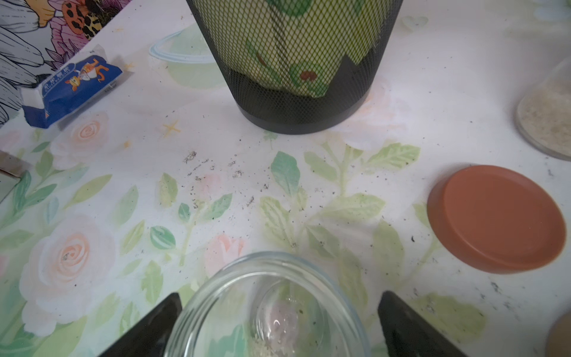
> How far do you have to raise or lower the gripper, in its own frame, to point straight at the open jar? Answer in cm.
7.2 down
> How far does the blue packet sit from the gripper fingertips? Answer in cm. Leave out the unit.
40.9
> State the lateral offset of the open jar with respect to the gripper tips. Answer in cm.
1.3 to the left
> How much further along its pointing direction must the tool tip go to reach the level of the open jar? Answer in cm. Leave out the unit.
3.7
